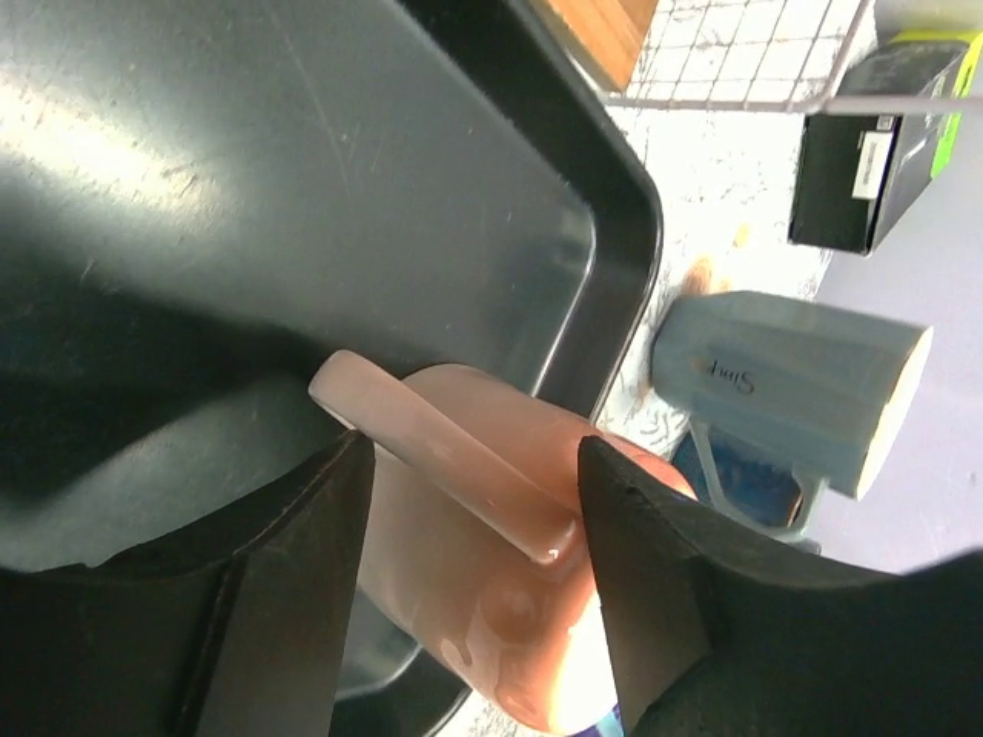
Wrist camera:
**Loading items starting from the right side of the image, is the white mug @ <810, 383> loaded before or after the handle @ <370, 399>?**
before

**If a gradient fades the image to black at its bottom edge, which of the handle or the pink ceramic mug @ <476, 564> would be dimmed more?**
the pink ceramic mug

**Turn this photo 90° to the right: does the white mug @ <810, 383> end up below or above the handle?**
below

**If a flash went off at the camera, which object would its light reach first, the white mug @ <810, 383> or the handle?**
the handle

